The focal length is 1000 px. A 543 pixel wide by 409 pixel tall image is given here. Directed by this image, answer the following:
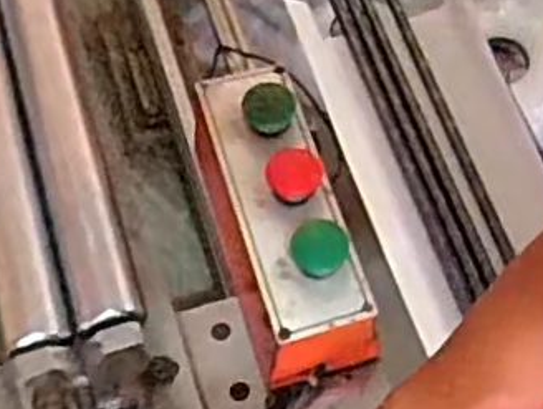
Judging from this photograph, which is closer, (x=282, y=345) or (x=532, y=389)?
(x=532, y=389)

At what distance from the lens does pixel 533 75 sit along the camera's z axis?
1615 millimetres

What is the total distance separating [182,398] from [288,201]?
17.7cm

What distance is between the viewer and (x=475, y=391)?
1.559 feet

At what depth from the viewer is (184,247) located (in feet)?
3.04

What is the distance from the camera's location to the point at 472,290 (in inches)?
31.39

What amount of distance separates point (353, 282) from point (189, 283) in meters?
0.25

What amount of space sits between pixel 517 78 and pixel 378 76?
2.465 ft

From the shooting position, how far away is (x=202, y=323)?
0.77 meters

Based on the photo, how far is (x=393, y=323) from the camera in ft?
2.42

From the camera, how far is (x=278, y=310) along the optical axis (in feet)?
2.23

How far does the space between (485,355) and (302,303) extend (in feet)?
0.72

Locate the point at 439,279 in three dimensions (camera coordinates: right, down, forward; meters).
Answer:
(0.132, 0.059, 0.776)

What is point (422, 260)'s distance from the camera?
777mm

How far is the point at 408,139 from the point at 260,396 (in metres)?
0.27

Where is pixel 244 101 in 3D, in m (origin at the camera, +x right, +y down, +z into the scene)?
(-0.019, -0.076, 0.748)

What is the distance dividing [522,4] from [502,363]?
1352 millimetres

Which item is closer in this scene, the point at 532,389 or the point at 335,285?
the point at 532,389

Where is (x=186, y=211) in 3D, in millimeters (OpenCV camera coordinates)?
(-79, 6, 959)

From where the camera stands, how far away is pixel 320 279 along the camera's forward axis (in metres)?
0.69
